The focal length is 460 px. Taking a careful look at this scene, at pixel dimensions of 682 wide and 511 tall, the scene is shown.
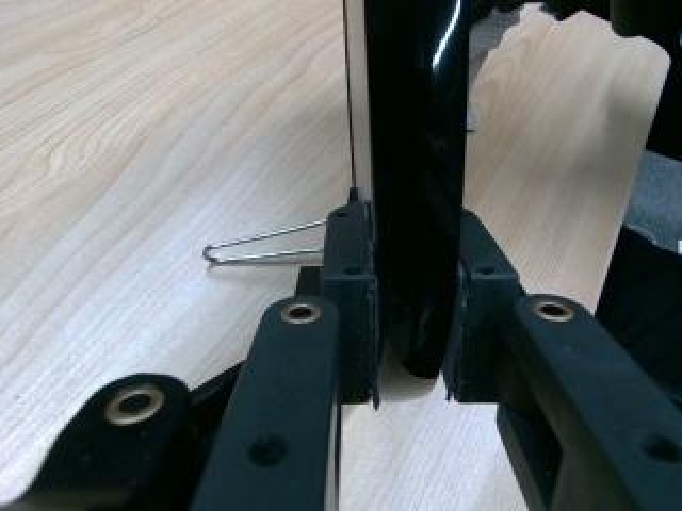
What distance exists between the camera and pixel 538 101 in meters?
0.336

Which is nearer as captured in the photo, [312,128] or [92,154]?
[92,154]

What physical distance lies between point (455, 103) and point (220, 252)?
173 millimetres

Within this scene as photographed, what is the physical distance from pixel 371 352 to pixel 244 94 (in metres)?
0.249

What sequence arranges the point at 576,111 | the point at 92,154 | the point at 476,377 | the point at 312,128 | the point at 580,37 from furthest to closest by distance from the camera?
the point at 580,37
the point at 576,111
the point at 312,128
the point at 92,154
the point at 476,377

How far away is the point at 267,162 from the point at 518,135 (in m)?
0.173

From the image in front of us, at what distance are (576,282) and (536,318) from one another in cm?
19.9

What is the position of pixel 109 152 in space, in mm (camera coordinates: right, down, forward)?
(-124, -56, 254)

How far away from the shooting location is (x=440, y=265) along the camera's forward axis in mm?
84

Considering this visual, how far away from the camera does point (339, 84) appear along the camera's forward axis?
0.315m

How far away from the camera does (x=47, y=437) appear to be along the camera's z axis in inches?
6.83

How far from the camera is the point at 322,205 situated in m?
0.252

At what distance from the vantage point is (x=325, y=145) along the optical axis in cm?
27.8

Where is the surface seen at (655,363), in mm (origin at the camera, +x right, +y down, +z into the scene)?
(204, 70, 287)

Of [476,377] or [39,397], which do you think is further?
[39,397]

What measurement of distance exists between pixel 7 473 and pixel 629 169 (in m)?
0.371

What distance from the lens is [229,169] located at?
10.15 inches

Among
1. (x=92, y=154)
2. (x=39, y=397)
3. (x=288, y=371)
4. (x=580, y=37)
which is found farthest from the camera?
(x=580, y=37)

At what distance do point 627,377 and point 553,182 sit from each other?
0.844 feet

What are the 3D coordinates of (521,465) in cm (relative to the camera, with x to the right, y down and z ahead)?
(2.8, 3.3, 7.1)

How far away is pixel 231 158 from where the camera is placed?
26.3 cm

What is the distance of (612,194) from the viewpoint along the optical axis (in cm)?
29.0

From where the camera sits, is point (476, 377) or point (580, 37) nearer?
point (476, 377)
